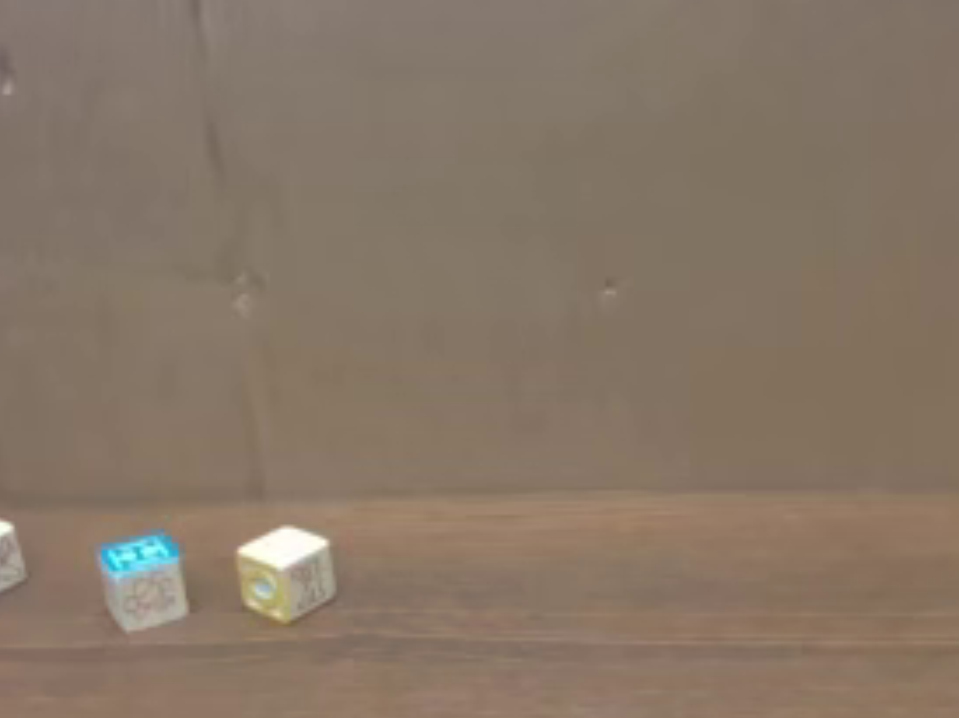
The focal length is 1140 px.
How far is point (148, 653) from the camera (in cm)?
49.0
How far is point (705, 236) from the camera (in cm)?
58.2
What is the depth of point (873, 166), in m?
0.57
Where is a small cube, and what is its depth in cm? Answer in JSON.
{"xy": [285, 569], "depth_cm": 50.1}
